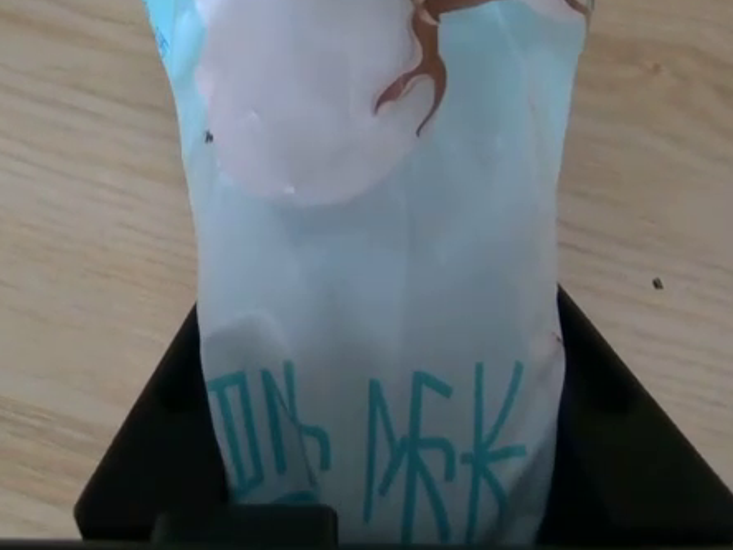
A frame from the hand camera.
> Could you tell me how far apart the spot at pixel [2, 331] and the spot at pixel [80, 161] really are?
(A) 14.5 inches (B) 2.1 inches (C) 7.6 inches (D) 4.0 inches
B
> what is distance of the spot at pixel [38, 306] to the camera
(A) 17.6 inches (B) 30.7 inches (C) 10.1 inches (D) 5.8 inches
D
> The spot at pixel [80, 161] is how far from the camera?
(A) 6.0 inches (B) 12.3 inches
A
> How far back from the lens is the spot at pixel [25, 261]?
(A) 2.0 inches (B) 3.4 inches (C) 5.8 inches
C
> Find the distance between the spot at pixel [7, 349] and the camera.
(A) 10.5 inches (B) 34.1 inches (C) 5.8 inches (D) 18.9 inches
C
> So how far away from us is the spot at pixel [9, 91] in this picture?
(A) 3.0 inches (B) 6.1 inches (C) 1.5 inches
B
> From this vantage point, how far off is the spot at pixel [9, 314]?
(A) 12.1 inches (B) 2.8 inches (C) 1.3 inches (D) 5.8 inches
D
